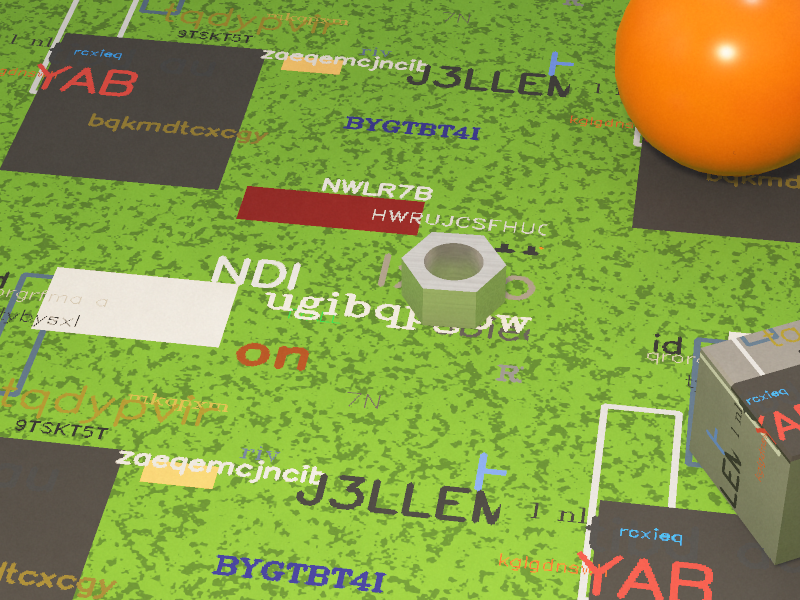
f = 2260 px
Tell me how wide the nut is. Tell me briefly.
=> Best guess: 1.2 in.
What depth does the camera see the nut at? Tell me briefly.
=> Depth: 24.7 in.
